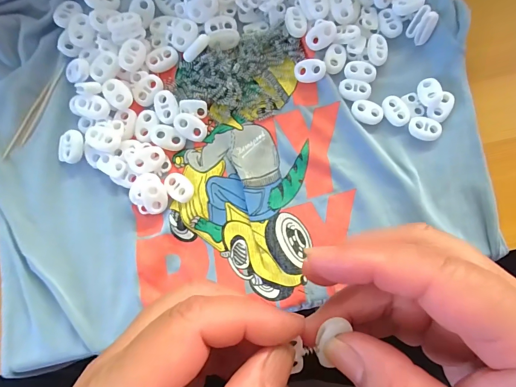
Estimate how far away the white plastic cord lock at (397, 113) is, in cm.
23.0
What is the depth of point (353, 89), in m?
0.23
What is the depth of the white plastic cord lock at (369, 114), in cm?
22.8
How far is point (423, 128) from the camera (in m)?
0.23
